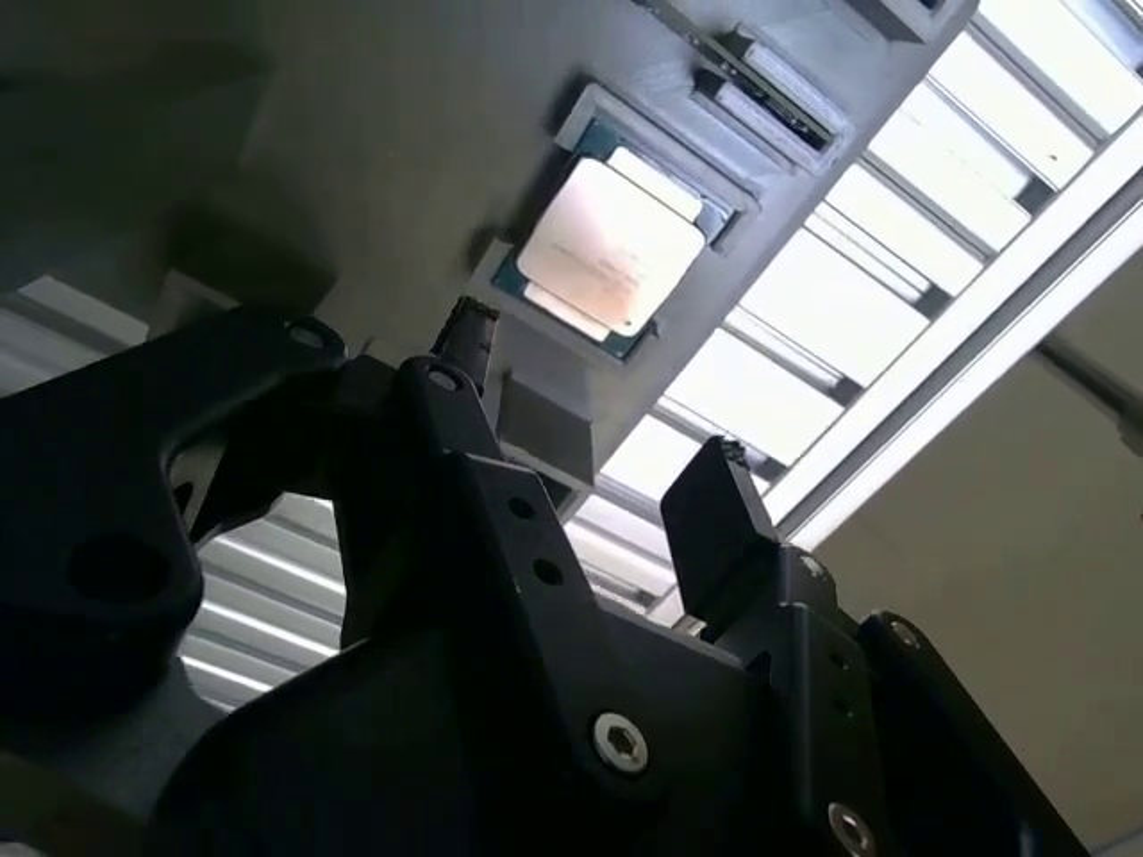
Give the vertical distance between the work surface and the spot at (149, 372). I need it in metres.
Approx. 0.134 m
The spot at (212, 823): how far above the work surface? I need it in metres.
Approx. 0.180 m
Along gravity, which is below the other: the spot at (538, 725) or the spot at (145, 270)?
The spot at (145, 270)
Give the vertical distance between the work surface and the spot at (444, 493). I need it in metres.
Approx. 0.139 m
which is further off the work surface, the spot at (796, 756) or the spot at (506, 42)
The spot at (796, 756)
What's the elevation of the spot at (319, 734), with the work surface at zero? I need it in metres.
Approx. 0.171 m
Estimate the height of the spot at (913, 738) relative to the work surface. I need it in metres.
Approx. 0.153 m
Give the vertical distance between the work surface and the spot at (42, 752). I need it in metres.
Approx. 0.175 m
